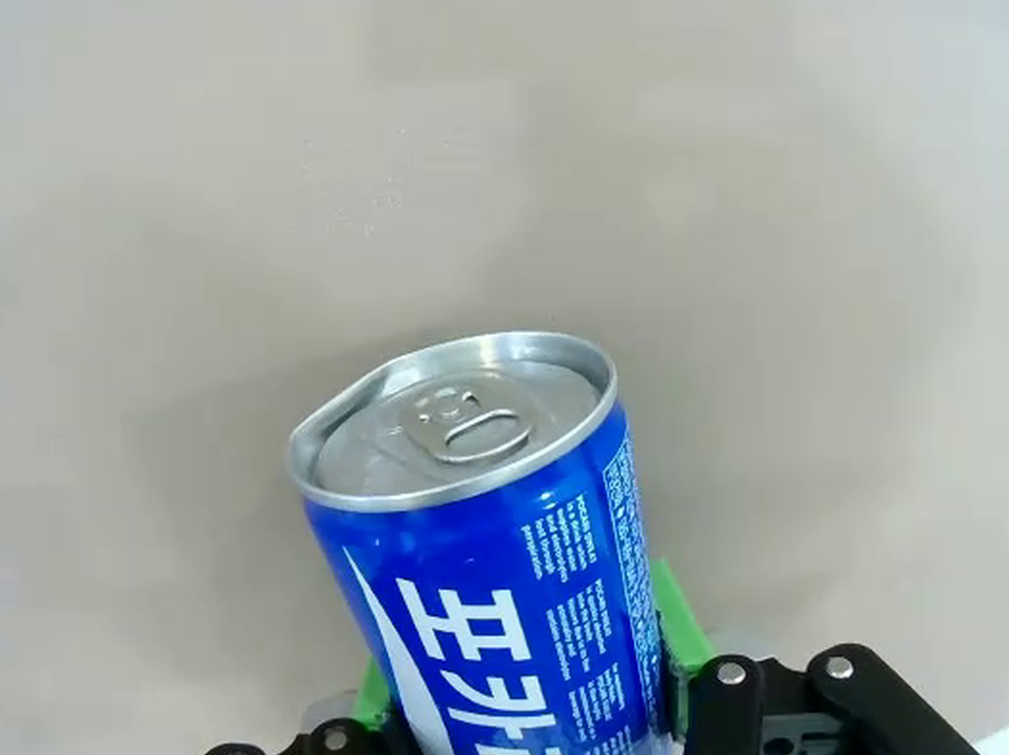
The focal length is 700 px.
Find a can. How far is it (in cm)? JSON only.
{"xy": [466, 477], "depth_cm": 8.8}
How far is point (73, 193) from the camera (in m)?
0.12
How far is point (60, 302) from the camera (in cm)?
12.7
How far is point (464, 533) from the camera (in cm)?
8.8
